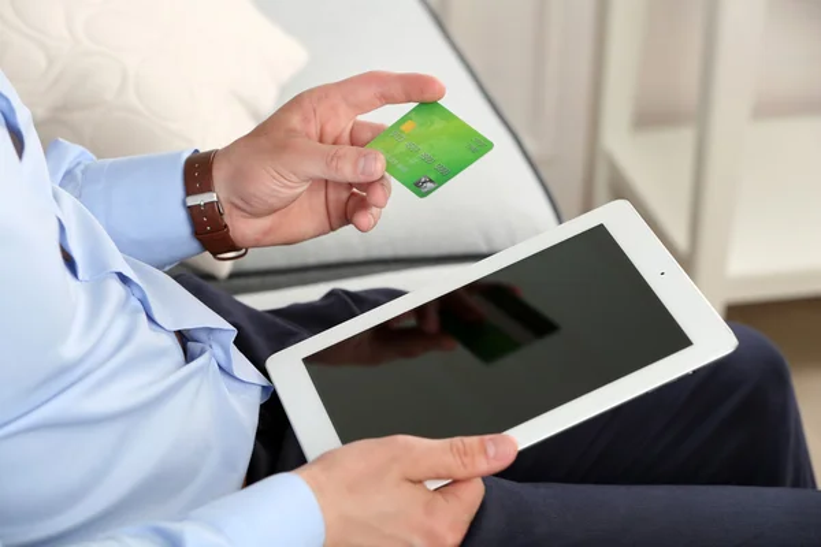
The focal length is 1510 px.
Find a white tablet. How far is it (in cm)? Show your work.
Pixel: (509, 341)
Opposite edges: (283, 402), (698, 291)
Size in the image = sqrt((698 - 283)**2 + (402 - 291)**2) = 430 px
Physical size ~ 23.3 cm
Distance = focal length * physical size / size in the image = 1510 * 23.3 / 430 = 81.8 cm
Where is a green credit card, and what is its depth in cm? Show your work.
Pixel: (428, 148)
Opposite edges: (366, 147), (491, 142)
Size in the image = sqrt((491 - 366)**2 + (147 - 142)**2) = 125 px
Physical size ~ 7.2 cm
Distance = focal length * physical size / size in the image = 1510 * 7.2 / 125 = 87.0 cm
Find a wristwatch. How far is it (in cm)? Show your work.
Pixel: (208, 208)
Opposite edges: (190, 155), (223, 259)
Size in the image = sqrt((223 - 190)**2 + (259 - 155)**2) = 109 px
Physical size ~ 6.5 cm
Distance = focal length * physical size / size in the image = 1510 * 6.5 / 109 = 90.0 cm
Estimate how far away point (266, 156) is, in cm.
87.1
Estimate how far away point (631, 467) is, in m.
0.884
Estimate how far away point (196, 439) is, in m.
0.795
